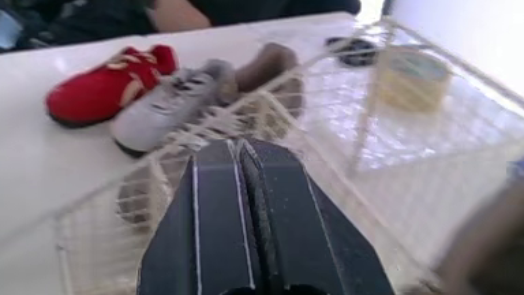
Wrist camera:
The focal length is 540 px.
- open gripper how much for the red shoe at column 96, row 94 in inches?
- around 2 in
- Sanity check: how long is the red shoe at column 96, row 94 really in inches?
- around 6 in
